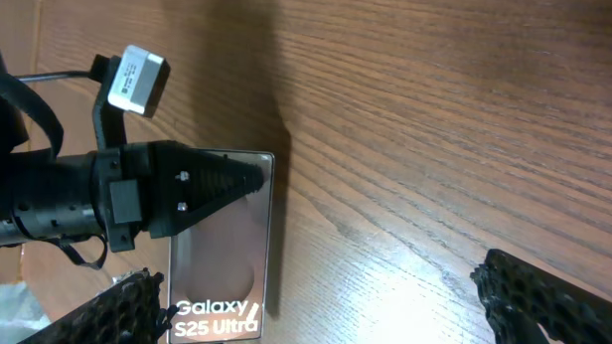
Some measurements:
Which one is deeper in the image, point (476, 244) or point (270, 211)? point (270, 211)
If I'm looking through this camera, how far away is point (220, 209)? ~237 millimetres
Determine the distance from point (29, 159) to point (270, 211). ~167 millimetres
